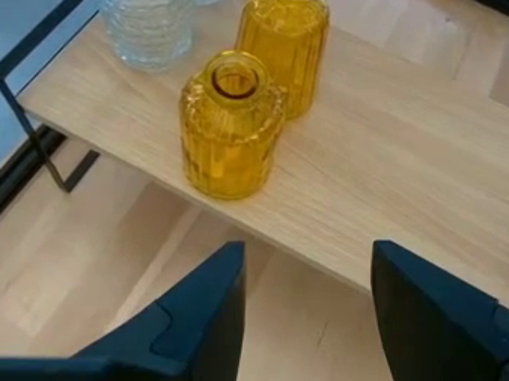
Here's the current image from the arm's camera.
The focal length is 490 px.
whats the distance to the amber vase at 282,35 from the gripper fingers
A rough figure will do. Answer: 8in.
